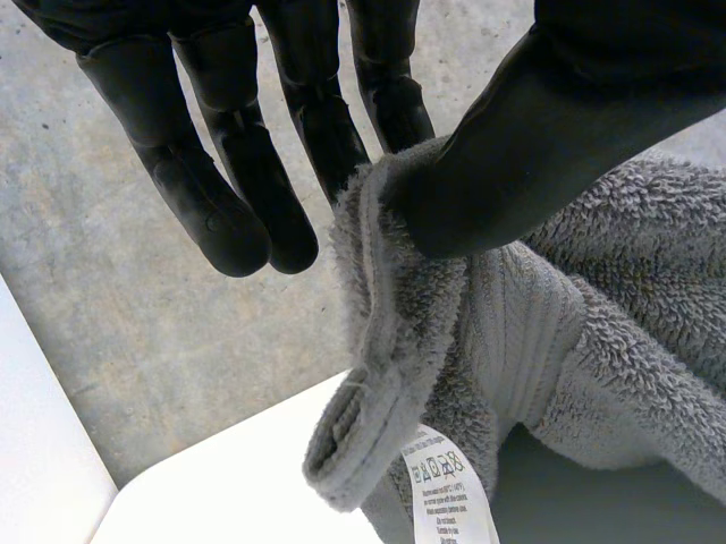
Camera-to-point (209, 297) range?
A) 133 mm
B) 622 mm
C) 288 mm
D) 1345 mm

B

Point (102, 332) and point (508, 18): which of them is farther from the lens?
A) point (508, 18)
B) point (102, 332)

A

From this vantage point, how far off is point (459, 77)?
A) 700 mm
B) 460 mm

A

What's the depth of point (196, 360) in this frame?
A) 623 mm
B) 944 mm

A

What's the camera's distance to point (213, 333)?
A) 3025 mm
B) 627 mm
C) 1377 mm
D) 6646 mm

B

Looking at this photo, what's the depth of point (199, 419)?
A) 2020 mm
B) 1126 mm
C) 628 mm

C

